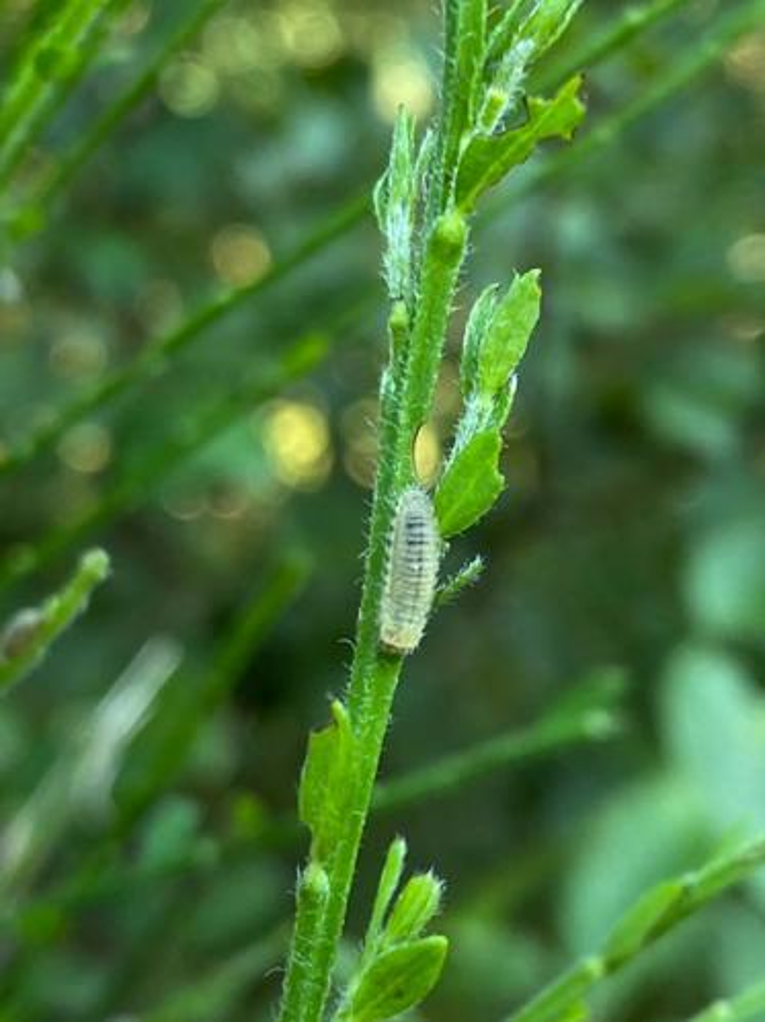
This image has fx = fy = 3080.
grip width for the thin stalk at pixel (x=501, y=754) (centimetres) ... 0.2
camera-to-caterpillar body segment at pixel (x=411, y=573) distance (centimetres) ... 15.7
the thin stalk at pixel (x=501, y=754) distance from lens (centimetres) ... 21.5
